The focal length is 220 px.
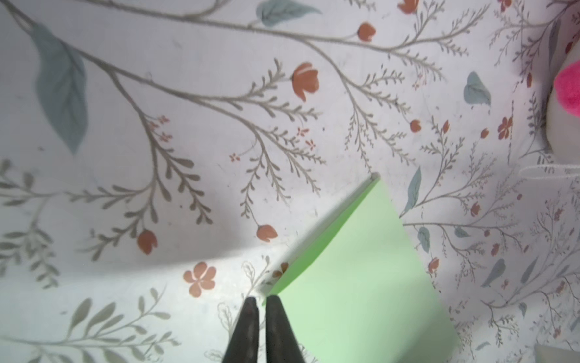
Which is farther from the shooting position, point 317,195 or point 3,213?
point 317,195

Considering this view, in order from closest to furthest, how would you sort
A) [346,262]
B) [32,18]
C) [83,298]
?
[32,18] → [83,298] → [346,262]

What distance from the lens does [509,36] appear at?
0.551 feet

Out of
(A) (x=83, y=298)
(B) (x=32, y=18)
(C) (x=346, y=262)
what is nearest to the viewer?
(B) (x=32, y=18)

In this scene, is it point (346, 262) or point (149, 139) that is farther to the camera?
point (346, 262)

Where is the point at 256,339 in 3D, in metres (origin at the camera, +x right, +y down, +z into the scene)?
(-0.011, 0.047, 0.070)

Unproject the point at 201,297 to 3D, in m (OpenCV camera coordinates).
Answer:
(-0.046, 0.056, 0.108)

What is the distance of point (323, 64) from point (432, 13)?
7.7cm

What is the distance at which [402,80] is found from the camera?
13.6 cm

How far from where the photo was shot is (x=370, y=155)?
137 mm

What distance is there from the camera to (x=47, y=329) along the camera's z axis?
0.081m

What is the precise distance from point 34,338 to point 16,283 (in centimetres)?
2.5

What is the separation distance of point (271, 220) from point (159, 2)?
99 mm

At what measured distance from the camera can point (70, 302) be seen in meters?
0.083

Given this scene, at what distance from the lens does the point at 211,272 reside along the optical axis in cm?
10.8

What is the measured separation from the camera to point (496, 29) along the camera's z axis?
0.161m

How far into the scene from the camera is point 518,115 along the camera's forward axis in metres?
0.191

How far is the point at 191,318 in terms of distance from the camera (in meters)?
0.108

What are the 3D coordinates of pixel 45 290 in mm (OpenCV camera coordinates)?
(-100, 42, 78)

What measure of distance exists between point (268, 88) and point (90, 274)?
110 mm

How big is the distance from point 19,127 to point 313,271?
144mm

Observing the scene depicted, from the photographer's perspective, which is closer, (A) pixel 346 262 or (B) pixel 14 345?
(B) pixel 14 345

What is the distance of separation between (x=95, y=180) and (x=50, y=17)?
54mm
